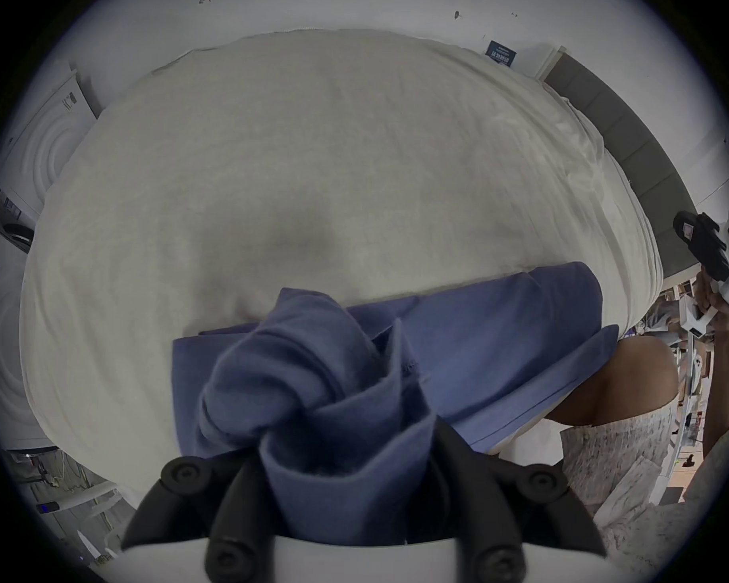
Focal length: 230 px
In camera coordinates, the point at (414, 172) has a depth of 203mm.
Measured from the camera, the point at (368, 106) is 226mm away.
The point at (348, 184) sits 188mm from the camera.
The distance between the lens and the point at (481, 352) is 162mm.
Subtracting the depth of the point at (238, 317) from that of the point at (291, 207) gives 27mm.
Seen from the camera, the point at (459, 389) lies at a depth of 147mm.
